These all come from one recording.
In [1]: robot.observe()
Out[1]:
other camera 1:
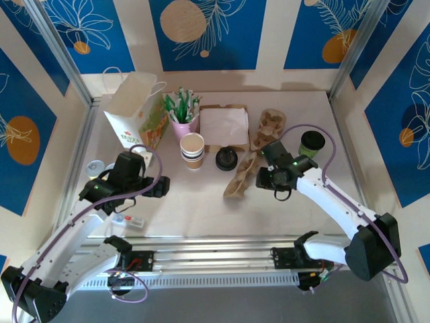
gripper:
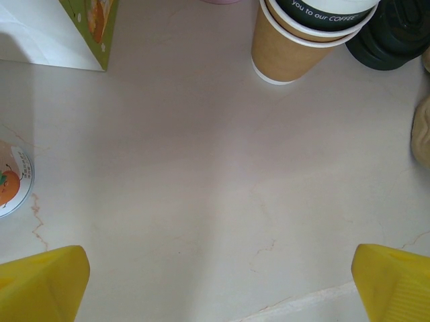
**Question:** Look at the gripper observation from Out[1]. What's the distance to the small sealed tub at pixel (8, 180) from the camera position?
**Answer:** 21.2 cm.

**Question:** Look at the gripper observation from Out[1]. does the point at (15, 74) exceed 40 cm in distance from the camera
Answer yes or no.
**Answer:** No.

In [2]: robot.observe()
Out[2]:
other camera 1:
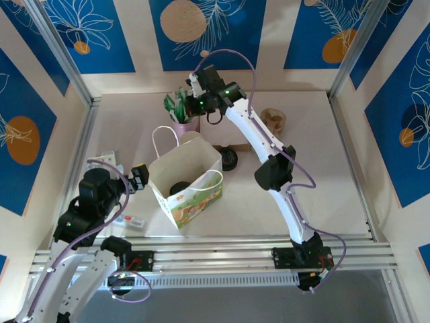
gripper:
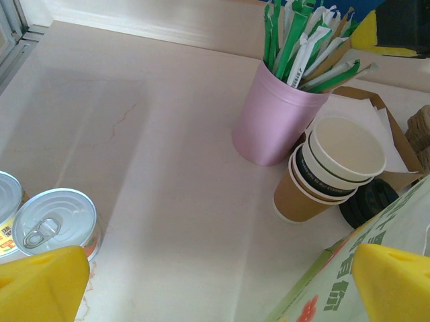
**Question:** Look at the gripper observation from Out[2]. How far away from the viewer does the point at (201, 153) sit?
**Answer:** 43.4 cm.

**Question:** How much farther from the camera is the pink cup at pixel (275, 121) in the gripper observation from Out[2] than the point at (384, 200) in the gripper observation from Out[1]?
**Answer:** 9.5 cm.

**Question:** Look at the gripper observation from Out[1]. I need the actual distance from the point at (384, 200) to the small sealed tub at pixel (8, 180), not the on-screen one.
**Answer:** 35.3 cm.

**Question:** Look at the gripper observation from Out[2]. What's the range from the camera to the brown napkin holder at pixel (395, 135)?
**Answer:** 50.8 cm.

